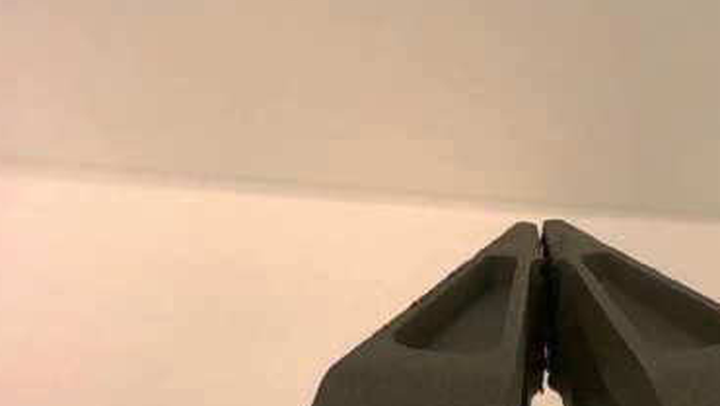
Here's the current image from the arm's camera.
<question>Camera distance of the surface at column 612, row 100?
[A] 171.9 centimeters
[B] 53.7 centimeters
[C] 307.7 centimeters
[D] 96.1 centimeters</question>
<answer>[B] 53.7 centimeters</answer>
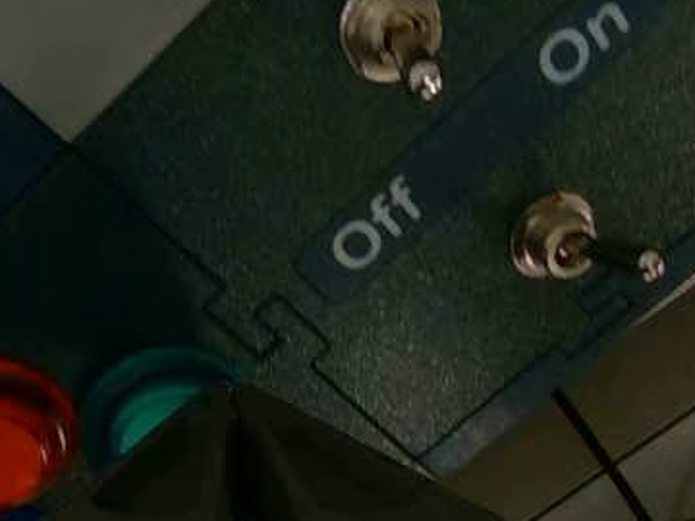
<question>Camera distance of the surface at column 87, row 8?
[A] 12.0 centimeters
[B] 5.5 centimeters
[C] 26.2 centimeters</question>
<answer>[A] 12.0 centimeters</answer>
